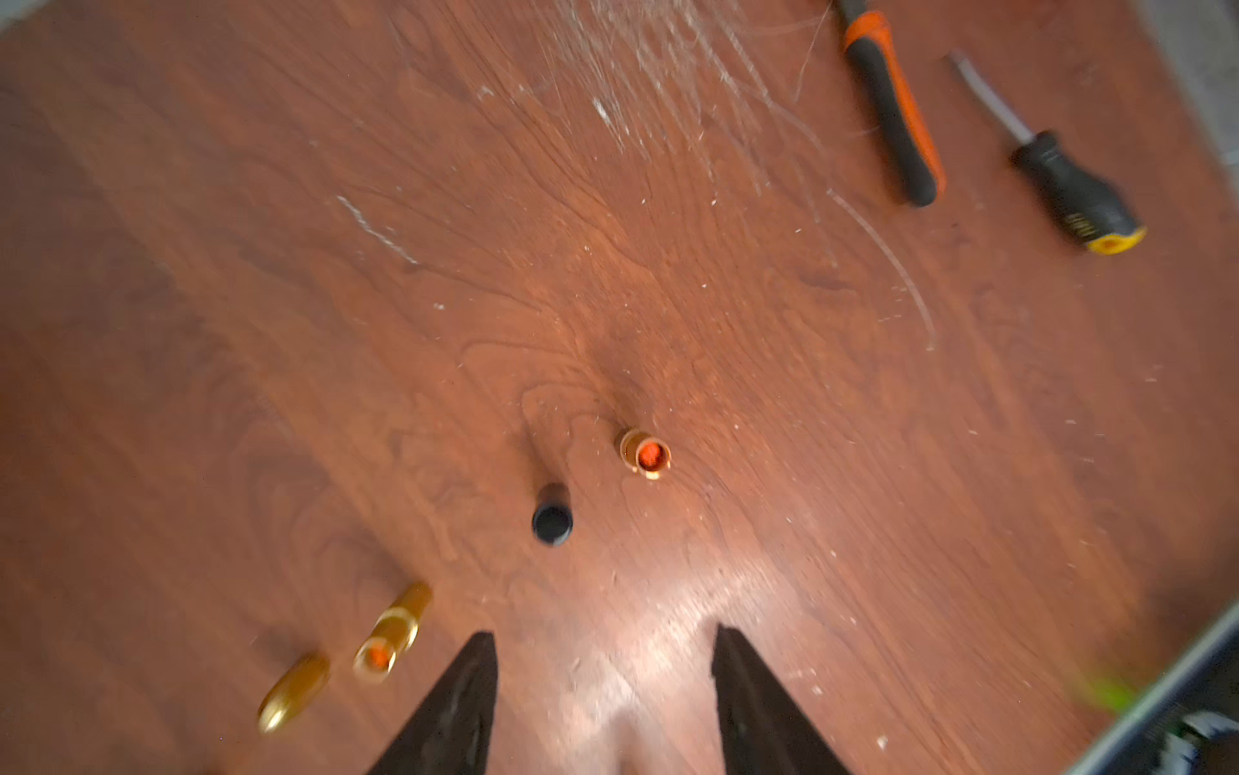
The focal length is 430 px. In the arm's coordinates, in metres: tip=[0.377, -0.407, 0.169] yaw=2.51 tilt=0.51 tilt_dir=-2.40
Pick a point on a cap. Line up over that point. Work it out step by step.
Cap: at (553, 518)
Where the gripper would land: (581, 497)
Error right in the picture ≈ -0.015 m
Error up in the picture ≈ -0.001 m
Picture right, in the arm's axes = (cos(yaw), sin(yaw)) = (cos(2.51), sin(2.51)) = (-0.807, 0.590)
Picture up, in the arm's axes = (-sin(yaw), cos(yaw)) = (-0.590, -0.807)
Move = error right × picture right + error up × picture up = -0.015 × (-0.807, 0.590) + (-0.001) × (-0.590, -0.807) = (0.013, -0.008) m
New position = tip + move = (0.377, -0.407) + (0.013, -0.008) = (0.390, -0.415) m
Length of the move = √(0.013² + (-0.008)²) = 0.015 m
Lined up before moving (within 0.02 m)? 0.015 < 0.02, so yes
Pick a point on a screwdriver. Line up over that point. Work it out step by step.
Screwdriver: at (1072, 195)
Where the gripper would land: (581, 497)
Error right in the picture ≈ 0.312 m
Error up in the picture ≈ 0.173 m
Picture right, in the arm's axes = (cos(yaw), sin(yaw)) = (cos(2.51), sin(2.51)) = (-0.807, 0.590)
Picture up, in the arm's axes = (-sin(yaw), cos(yaw)) = (-0.590, -0.807)
Move = error right × picture right + error up × picture up = 0.312 × (-0.807, 0.590) + 0.173 × (-0.590, -0.807) = (-0.354, 0.044) m
New position = tip + move = (0.377, -0.407) + (-0.354, 0.044) = (0.023, -0.363) m
Length of the move = √((-0.354)² + 0.044²) = 0.357 m
Lined up before moving (within 0.02 m)? 0.357 ≥ 0.02, so no
